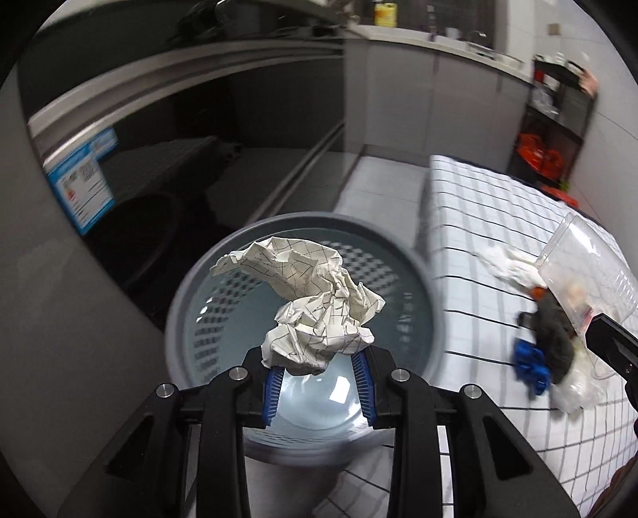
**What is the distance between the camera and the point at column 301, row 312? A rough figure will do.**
4in

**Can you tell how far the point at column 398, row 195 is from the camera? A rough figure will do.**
44in

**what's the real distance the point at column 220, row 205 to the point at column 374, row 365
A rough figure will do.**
12in

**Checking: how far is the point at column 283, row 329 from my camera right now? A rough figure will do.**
3in

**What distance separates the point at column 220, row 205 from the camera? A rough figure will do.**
13in

